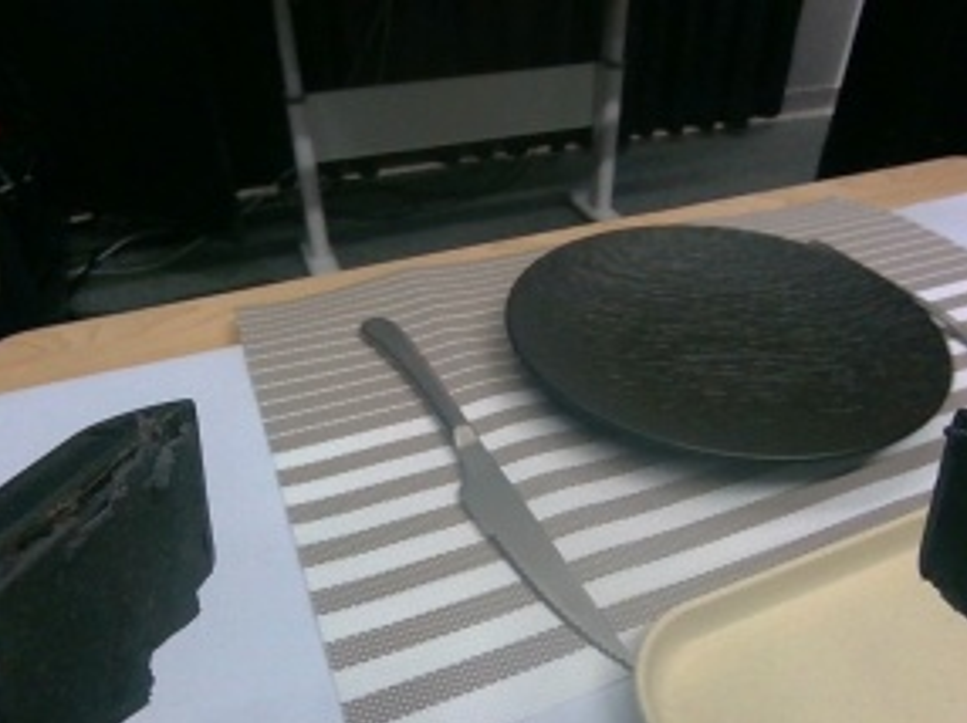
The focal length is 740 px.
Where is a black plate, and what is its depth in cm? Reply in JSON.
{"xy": [718, 339], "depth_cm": 37.2}
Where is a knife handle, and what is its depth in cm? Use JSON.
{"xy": [380, 329], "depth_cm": 38.4}
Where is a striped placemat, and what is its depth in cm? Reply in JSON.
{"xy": [454, 657], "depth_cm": 23.8}
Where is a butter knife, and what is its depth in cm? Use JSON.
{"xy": [495, 505], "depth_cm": 28.9}
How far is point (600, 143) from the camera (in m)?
1.83
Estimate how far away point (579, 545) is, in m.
0.27
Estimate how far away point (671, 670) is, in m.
0.23
